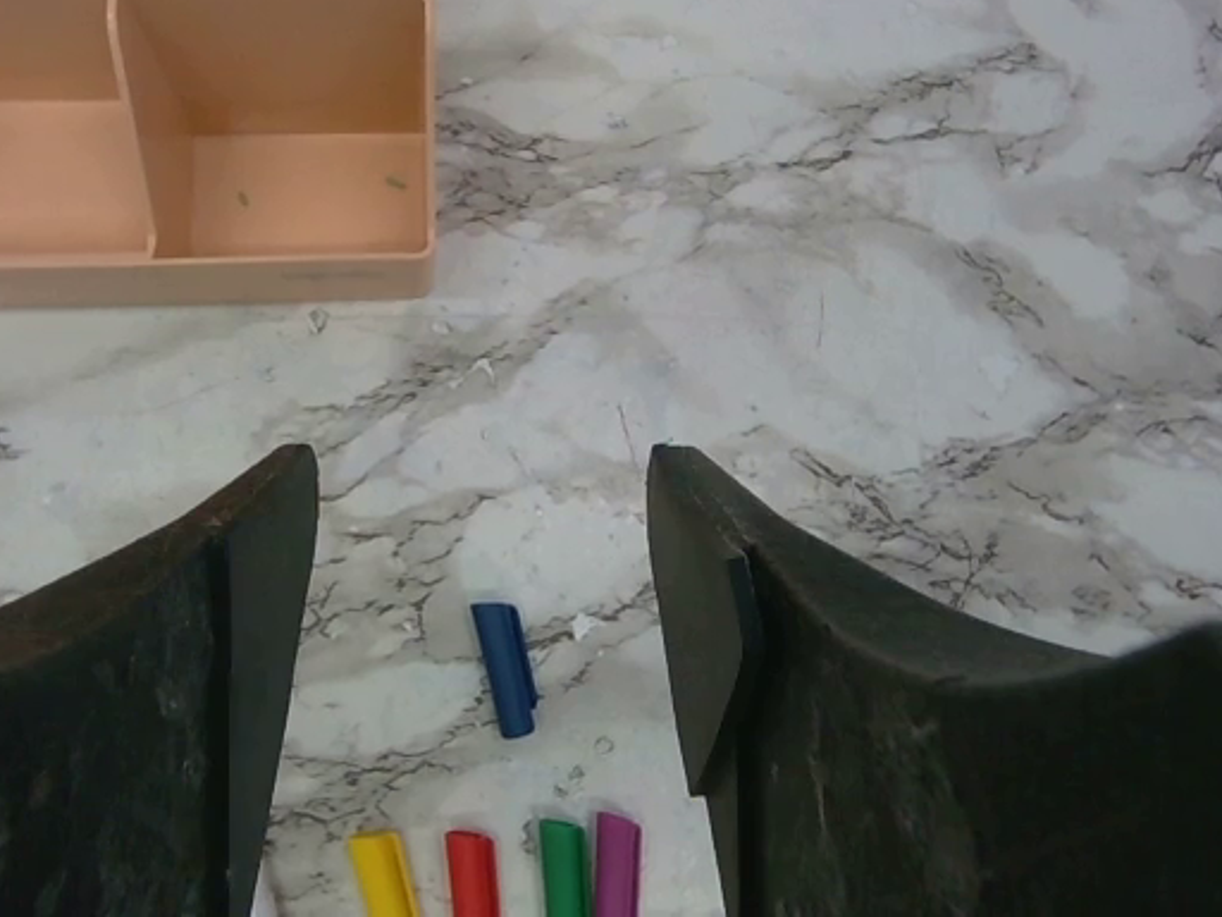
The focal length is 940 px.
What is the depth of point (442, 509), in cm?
30.7
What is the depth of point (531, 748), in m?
0.293
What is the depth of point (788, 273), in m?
0.341
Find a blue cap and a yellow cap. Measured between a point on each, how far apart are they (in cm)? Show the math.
Blue cap: pixel (497, 619), depth ≈ 29.1 cm
Yellow cap: pixel (380, 858), depth ≈ 27.4 cm
Difference in the image plane ≈ 7.4 cm
Depth difference = 29.1 - 27.4 = 1.7 cm
Straight-line distance = sqrt(difference in the image plane^2 + depth difference^2) = sqrt(7.4^2 + 1.7^2) = 7.6 cm
